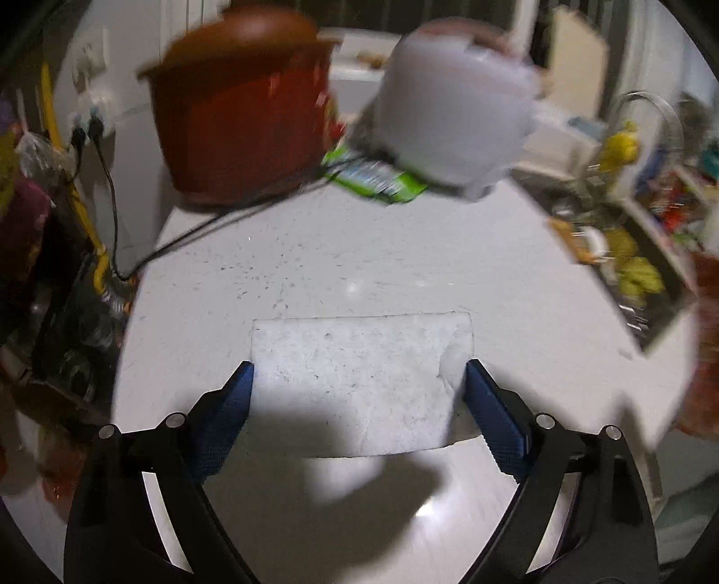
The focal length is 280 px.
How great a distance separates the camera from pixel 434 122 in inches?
10.03

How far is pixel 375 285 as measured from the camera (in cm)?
23.0

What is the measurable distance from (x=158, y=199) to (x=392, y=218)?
0.46m

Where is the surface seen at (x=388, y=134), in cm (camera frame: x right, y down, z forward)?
(3.4, -20.0, 30.9)

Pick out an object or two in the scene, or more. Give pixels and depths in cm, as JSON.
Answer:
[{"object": "red crock pot", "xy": [243, 121], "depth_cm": 19.2}, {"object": "white rice cooker", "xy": [454, 117], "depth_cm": 24.1}, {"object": "counter", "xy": [405, 270], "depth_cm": 24.6}, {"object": "green wrapper", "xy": [382, 180], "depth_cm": 31.7}, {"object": "white paper napkin", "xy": [360, 382], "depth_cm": 10.5}]

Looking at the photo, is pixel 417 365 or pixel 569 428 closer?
pixel 417 365

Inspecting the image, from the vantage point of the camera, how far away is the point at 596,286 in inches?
10.76

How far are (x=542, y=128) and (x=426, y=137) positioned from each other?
0.43 meters

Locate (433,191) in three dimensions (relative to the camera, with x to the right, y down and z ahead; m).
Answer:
(0.098, -0.139, 0.351)

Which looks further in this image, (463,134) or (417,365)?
(463,134)

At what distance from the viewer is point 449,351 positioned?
0.11 metres

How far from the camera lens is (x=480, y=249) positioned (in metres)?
0.28

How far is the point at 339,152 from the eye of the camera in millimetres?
396

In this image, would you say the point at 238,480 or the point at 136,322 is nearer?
the point at 238,480

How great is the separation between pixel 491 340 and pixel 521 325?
42 mm

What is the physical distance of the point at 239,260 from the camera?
23.2cm

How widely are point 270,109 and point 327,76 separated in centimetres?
7.7

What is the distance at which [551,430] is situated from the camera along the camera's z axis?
61 mm
